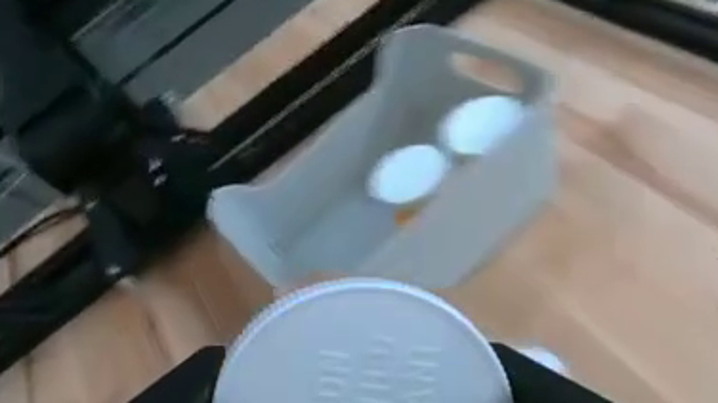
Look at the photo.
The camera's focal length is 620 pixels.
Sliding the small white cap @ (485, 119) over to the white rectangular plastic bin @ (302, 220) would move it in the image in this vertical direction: down.
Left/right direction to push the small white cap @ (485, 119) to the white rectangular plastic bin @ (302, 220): left.
